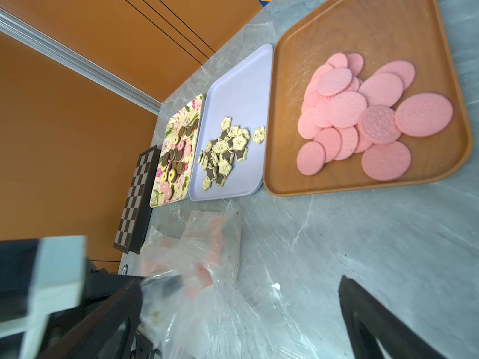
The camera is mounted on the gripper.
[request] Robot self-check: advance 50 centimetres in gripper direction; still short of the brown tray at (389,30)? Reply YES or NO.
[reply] NO
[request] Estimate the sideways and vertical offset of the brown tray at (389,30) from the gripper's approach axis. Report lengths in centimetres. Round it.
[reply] The gripper should go 19 centimetres to the right and 13 centimetres up.
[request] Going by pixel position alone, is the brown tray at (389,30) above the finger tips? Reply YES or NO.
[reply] YES.
